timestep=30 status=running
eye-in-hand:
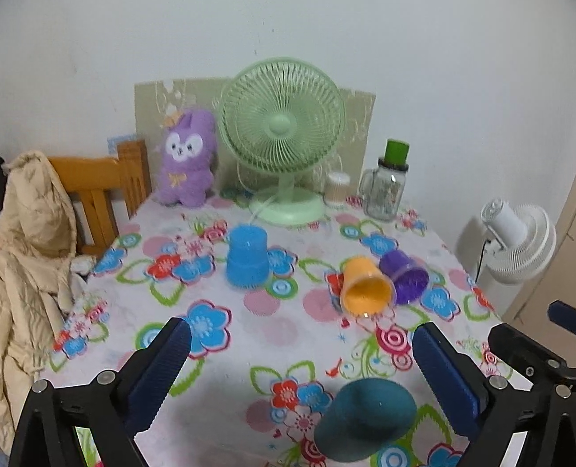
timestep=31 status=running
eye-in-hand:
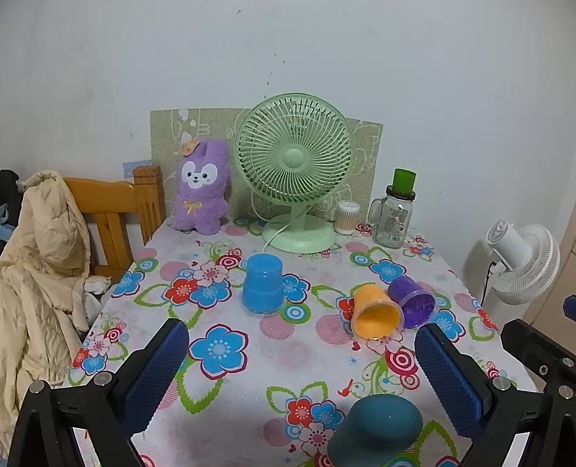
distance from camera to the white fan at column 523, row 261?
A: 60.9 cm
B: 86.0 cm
A
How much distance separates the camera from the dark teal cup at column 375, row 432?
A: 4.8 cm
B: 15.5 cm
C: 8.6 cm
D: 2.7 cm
B
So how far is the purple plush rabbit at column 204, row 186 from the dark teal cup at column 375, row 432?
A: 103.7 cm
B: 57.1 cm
B
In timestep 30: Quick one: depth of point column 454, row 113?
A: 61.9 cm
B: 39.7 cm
A
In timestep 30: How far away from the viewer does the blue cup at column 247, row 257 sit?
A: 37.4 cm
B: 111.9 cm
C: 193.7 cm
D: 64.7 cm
A
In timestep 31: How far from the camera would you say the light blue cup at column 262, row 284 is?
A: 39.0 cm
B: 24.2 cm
A
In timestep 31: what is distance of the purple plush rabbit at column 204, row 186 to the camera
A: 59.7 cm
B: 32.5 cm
A
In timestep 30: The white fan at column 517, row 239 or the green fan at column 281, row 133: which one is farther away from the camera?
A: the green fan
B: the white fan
B
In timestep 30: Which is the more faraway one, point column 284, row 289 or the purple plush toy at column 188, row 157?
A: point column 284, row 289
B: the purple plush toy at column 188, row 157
B
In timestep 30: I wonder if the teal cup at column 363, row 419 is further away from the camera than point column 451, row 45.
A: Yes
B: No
B
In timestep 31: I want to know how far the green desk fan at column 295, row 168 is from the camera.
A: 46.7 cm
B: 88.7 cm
A
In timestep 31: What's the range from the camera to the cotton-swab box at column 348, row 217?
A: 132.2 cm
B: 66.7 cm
B
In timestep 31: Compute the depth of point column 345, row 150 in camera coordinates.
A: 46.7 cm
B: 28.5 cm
A
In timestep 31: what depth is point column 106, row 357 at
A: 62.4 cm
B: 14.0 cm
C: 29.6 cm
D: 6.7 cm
C
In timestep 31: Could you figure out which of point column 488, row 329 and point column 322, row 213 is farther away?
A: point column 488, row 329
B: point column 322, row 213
B
